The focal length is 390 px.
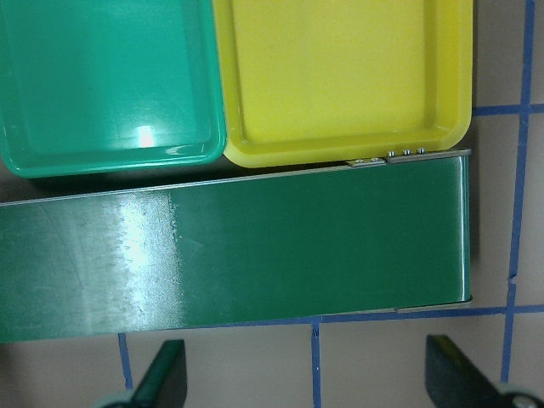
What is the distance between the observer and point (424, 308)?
47.7 cm

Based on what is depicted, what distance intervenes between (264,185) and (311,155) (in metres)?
0.066

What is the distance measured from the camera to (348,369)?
0.499 m

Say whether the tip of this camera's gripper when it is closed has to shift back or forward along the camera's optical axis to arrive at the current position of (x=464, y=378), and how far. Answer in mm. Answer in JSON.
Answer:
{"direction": "back", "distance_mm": 44}

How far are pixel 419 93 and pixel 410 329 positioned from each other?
0.282 m

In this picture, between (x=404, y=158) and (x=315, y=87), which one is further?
(x=315, y=87)

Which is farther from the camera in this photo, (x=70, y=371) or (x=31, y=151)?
(x=70, y=371)

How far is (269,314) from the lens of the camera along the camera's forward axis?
1.353 ft

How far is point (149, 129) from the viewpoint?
43.8 cm

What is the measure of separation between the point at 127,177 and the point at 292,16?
10.05 inches

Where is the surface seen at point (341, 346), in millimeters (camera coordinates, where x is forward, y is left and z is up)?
(492, -80, -182)

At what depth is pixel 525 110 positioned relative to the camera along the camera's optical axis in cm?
42.9

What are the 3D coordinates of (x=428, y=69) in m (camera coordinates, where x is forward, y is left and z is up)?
(0.421, -0.163, 0.142)

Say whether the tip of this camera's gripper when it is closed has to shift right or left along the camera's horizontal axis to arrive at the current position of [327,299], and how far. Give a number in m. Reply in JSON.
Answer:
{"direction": "right", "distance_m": 0.042}

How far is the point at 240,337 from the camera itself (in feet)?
1.612

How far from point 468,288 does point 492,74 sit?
0.756 feet

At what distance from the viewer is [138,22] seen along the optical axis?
414 millimetres

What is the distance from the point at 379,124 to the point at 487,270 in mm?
220

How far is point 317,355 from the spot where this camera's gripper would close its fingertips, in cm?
36.4

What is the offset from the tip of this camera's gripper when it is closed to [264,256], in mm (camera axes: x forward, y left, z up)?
(241, 23, 4)

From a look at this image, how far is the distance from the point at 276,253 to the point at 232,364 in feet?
0.629

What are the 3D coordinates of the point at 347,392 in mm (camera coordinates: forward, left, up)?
(506, -91, -246)

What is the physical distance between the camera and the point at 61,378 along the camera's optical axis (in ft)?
1.664

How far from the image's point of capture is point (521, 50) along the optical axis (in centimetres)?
41.7

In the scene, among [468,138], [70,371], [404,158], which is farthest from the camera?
[70,371]

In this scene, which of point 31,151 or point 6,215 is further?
point 31,151

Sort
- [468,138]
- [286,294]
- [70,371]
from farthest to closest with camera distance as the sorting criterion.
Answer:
[70,371], [468,138], [286,294]
